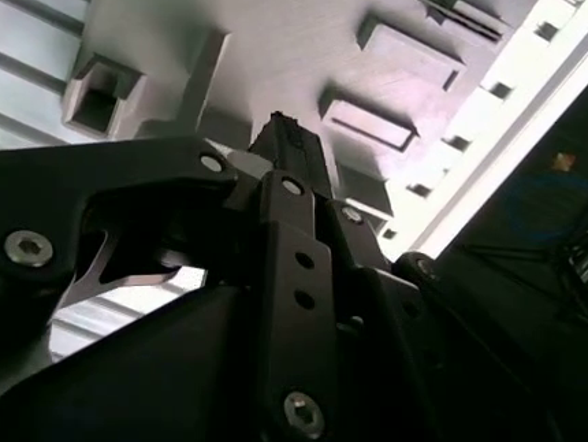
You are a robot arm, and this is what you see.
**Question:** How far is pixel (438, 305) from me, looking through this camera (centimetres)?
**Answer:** about 11.8 cm

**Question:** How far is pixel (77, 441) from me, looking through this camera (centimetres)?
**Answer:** about 5.8 cm

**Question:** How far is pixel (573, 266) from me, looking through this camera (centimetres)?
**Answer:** about 133.2 cm

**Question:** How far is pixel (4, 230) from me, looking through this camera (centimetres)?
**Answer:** about 7.3 cm

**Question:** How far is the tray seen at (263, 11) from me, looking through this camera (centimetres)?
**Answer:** about 28.6 cm

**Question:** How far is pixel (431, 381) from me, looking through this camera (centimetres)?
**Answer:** about 8.4 cm

